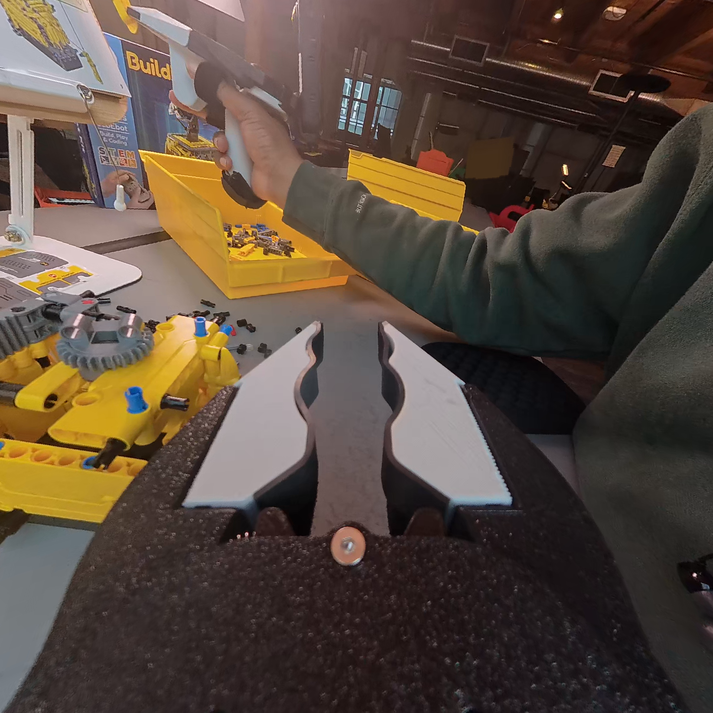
> the half-built yellow model seen at (116, 386) or pixel (42, 48) nearer to camera
half-built yellow model seen at (116, 386)
> Tell me the distance from the viewpoint to pixel (615, 208). I need it in cm. Digits only.
27.8
> Please determine whether pixel (150, 210) is closer to the camera than pixel (13, 452).
No
> Compute the depth of pixel (393, 171) in camera coordinates. I need it in cm. Digits only.
68.6
> From the camera's point of view, how much farther is pixel (659, 71) than pixel (659, 295) in cm? Digits only.
382.3
